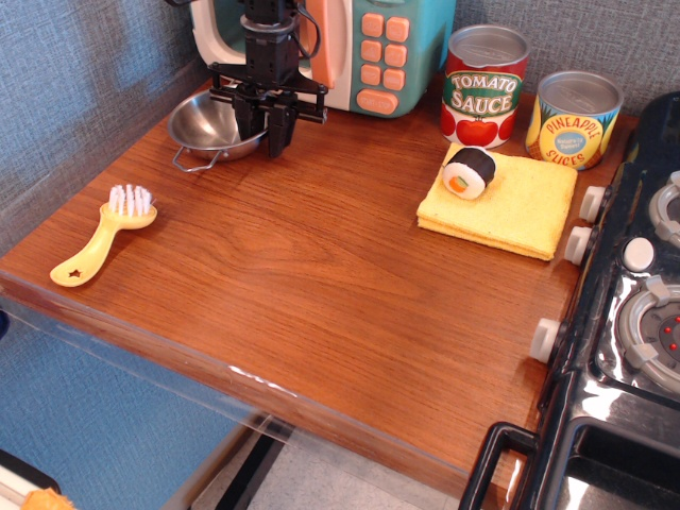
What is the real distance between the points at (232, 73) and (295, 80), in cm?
5.2
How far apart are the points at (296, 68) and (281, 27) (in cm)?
5.7
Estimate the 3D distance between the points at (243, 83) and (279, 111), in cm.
4.3
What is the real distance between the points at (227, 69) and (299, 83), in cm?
6.1
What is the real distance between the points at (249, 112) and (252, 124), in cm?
1.5
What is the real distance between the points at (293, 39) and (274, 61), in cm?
3.2
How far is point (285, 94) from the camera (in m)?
0.520
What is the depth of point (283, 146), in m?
0.537
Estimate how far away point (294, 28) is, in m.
0.511
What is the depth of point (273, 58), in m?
0.496
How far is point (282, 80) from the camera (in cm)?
51.2
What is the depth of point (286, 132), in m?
0.528
